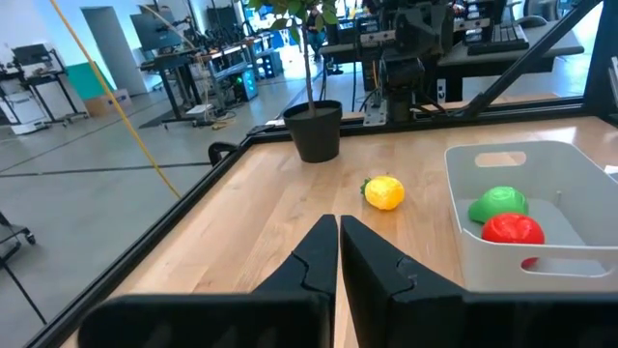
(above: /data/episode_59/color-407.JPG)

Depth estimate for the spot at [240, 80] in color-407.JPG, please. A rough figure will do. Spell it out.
Sixteen feet
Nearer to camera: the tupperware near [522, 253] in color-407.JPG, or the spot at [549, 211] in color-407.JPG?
The tupperware near [522, 253] in color-407.JPG
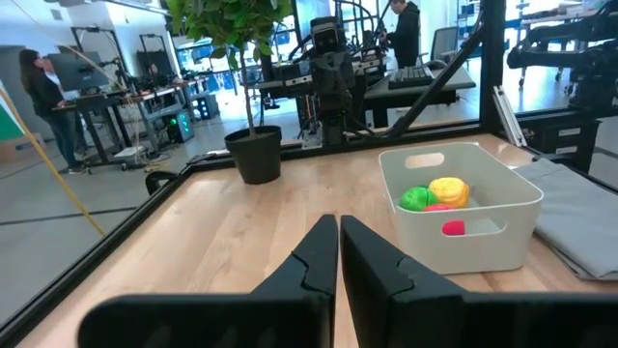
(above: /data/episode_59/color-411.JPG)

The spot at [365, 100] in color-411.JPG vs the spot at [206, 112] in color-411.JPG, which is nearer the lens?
The spot at [365, 100] in color-411.JPG
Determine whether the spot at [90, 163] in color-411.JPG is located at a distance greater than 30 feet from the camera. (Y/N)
N
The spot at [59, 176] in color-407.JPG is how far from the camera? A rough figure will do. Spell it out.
Eleven feet
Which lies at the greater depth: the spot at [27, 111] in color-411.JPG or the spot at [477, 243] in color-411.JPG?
The spot at [27, 111] in color-411.JPG
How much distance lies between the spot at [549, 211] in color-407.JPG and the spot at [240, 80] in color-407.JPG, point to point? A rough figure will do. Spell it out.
Sixteen feet
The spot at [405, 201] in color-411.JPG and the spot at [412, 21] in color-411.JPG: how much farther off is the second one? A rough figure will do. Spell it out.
Nine feet
